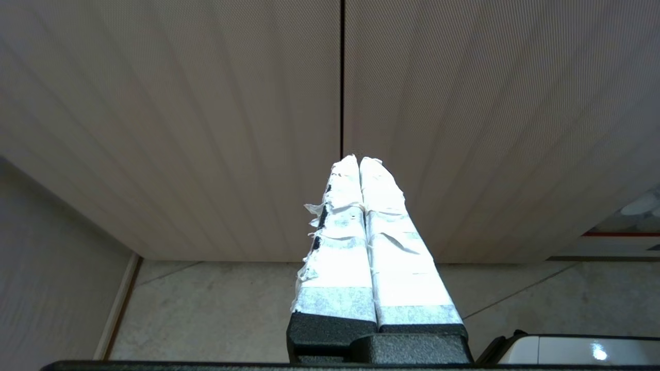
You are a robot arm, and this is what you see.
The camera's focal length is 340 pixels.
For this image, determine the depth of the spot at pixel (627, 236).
25.8 inches.
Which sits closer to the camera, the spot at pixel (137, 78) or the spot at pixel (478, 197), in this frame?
The spot at pixel (137, 78).
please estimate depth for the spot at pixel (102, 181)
17.6 inches.
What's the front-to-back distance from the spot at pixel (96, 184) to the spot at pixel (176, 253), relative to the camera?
8.8 inches.
